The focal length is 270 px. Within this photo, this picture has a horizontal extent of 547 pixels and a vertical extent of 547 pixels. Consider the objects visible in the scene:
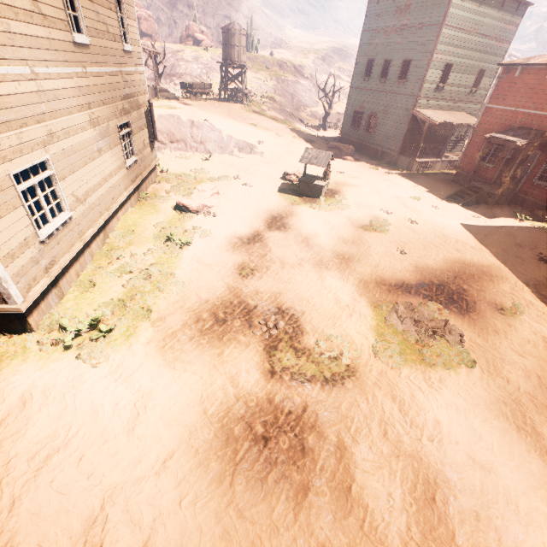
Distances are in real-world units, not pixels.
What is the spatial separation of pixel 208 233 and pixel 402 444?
903 cm

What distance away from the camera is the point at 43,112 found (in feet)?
21.0

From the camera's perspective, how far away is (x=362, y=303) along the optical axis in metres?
8.34

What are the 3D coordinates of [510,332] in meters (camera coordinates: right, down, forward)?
(6.85, 1.71, 7.89)

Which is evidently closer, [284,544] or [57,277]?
[284,544]

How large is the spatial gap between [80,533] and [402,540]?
4.69 meters

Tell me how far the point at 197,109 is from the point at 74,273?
22.0m

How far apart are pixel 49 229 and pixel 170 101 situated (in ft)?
79.0

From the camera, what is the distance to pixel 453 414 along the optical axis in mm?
5789

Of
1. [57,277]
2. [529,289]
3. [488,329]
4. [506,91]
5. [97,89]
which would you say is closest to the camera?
[57,277]

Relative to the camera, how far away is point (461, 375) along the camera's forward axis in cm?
660

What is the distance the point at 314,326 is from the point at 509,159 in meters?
18.4

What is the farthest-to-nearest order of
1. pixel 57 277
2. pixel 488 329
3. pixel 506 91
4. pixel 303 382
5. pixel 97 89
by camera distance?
pixel 506 91, pixel 97 89, pixel 488 329, pixel 57 277, pixel 303 382

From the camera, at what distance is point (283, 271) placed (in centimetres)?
944

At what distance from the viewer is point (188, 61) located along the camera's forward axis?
39219mm

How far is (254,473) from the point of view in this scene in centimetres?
464

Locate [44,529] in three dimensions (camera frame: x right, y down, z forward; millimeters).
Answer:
(-3234, 3621, 3869)

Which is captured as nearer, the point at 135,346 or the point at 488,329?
the point at 135,346

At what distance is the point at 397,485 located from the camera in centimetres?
468

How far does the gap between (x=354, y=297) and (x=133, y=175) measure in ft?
34.7

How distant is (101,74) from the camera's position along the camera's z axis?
9039 mm

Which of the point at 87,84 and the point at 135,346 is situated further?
the point at 87,84

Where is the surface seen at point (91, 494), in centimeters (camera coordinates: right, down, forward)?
(-280, 339, 420)
